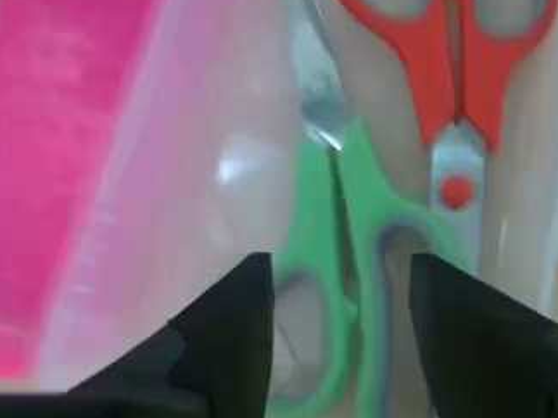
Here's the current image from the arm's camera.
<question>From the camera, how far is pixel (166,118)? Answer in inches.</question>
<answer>About 7.7 inches.</answer>
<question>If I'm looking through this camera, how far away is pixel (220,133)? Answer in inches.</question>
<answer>Its depth is about 7.6 inches.</answer>
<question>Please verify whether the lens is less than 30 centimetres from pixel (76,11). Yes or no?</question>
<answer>Yes.</answer>
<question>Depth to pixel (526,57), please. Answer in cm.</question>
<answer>Depth: 17.4 centimetres.</answer>
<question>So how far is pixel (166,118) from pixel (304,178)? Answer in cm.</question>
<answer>roughly 5.7 centimetres</answer>
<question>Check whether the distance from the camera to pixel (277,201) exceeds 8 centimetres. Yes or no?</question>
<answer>Yes.</answer>
